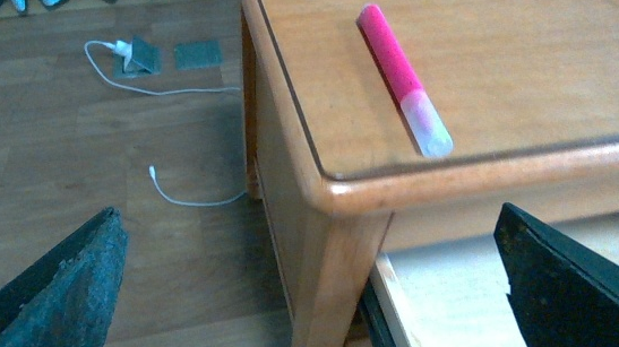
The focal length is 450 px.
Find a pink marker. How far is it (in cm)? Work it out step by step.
Location: (430, 131)
Endpoints: (390, 87), (416, 75)
Size in the image = √((416 − 390)² + (87 − 75)²) = 29 px
Real size ≈ 1.6 cm
Distance from the camera = focal length × real size / size in the image = 450 × 1.6 / 29 = 24.8 cm
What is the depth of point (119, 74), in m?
1.165
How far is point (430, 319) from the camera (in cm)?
37.5
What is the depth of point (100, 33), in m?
1.306
